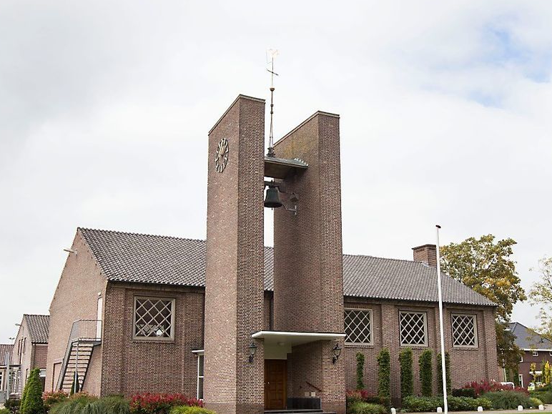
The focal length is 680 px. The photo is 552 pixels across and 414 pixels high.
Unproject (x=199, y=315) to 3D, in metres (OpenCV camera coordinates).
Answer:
(-3.52, 4.99, 31.35)

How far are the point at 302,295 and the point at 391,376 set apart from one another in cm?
864

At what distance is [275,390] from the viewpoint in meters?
29.0

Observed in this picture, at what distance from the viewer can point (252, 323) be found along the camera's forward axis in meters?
25.5

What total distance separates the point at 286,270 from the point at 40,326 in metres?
31.3

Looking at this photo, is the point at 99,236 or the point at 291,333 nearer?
the point at 291,333

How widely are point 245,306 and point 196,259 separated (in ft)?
30.7

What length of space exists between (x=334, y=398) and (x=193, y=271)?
970 centimetres

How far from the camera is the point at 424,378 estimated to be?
34.3 meters

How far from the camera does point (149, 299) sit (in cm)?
3072

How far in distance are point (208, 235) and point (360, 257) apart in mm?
13758

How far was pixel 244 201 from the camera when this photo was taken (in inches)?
1040

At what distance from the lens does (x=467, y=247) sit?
4794cm

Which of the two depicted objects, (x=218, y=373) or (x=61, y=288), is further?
(x=61, y=288)

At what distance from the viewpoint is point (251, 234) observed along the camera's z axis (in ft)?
85.8

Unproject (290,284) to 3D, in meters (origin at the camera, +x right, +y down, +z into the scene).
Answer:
(0.65, 3.42, 29.71)

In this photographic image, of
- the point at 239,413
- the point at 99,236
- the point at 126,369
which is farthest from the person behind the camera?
the point at 99,236

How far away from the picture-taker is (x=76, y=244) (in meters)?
36.3

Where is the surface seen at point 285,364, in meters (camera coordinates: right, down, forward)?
(0.42, 6.83, 29.44)

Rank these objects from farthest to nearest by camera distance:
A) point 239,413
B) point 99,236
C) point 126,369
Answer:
1. point 99,236
2. point 126,369
3. point 239,413

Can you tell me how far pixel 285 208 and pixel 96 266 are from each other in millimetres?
9319

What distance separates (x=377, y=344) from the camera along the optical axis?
34481mm

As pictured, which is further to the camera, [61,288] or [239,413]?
[61,288]
